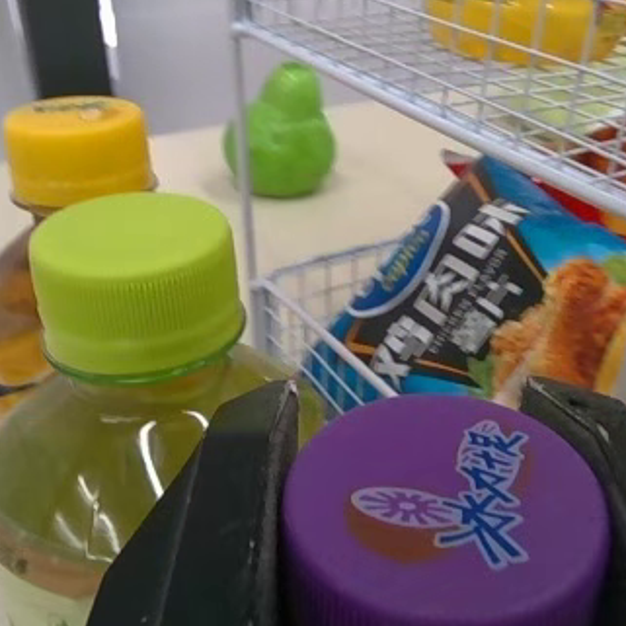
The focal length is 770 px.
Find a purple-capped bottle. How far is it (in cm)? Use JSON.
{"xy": [445, 519], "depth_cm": 6.9}
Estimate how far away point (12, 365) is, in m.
0.17
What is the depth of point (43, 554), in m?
0.12
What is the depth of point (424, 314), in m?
0.25
